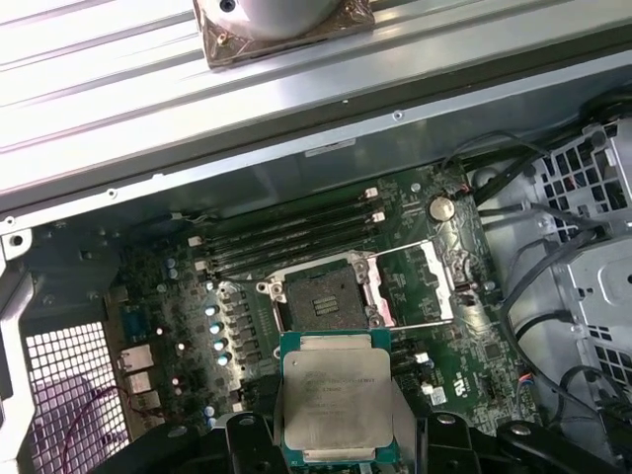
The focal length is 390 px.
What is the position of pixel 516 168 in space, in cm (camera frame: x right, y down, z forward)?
(17.4, -6.2, 33.3)

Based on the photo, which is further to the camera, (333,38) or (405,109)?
(333,38)

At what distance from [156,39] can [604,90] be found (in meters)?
0.37

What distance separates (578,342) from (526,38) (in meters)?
0.27

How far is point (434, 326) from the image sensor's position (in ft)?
1.05

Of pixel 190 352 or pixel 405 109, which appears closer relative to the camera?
pixel 405 109

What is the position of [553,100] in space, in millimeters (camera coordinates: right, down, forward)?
(152, -89, 245)

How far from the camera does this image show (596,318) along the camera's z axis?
23.8 centimetres

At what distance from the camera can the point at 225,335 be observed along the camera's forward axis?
32.2cm

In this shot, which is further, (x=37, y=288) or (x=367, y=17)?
(x=367, y=17)

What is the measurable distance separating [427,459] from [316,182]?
22.6cm

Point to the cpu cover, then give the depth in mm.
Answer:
(421, 282), 323 mm

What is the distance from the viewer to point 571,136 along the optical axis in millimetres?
292

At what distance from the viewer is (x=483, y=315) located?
320 mm

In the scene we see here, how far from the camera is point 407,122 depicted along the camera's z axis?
18.2cm

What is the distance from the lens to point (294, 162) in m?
0.23

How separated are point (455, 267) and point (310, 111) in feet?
0.66

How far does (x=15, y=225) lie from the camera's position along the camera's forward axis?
0.599 feet
